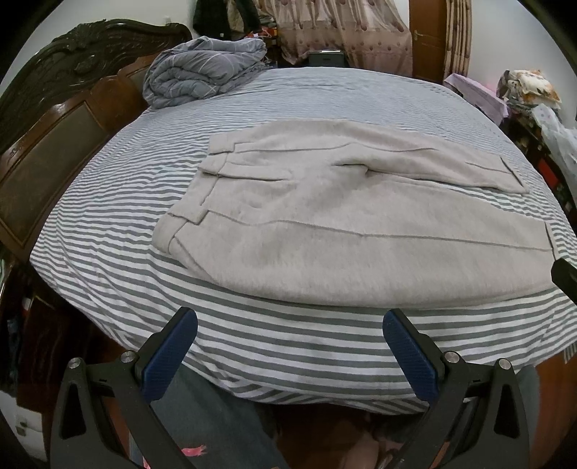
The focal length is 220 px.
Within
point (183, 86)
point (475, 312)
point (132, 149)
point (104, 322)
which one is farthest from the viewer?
point (183, 86)

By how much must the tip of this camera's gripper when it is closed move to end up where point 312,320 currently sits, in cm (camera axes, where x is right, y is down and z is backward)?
(3.0, 5.4, -12.2)

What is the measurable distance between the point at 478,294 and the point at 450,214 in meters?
0.149

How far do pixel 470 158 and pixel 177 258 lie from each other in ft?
2.278

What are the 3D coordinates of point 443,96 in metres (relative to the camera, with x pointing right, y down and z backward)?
(0.827, -0.788, -0.780)

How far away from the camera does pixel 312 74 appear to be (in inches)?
37.66

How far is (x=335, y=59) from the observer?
218.5 cm

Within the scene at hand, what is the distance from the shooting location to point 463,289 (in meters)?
0.234

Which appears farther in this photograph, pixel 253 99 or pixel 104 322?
pixel 253 99

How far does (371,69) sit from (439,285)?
345.0 centimetres

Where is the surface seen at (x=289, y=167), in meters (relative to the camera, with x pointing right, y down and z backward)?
(0.003, -0.145, -0.407)

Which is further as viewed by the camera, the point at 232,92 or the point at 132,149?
the point at 232,92

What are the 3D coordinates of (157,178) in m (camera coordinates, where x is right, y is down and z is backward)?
(-0.316, -0.162, -0.463)

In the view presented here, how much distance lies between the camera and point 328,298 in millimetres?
257

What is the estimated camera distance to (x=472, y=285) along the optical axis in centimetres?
23.4

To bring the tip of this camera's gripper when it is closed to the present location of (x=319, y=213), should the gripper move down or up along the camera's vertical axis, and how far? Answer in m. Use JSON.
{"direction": "up", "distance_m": 0.082}

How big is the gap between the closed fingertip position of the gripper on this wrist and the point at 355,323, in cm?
14.7

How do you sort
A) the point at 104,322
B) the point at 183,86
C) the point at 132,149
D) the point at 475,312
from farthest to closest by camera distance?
the point at 183,86 → the point at 132,149 → the point at 104,322 → the point at 475,312

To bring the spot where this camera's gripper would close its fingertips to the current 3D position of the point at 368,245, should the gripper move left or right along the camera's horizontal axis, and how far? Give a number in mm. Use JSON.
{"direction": "right", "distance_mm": 110}

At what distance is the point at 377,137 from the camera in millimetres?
452

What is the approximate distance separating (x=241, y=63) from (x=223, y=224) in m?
1.057

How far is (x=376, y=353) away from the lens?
0.703 feet

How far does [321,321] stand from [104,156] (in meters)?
1.026

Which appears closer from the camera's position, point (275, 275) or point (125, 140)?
point (275, 275)

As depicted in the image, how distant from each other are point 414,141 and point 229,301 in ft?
1.745

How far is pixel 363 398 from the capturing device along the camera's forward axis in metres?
0.205

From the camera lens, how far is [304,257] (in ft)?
0.956
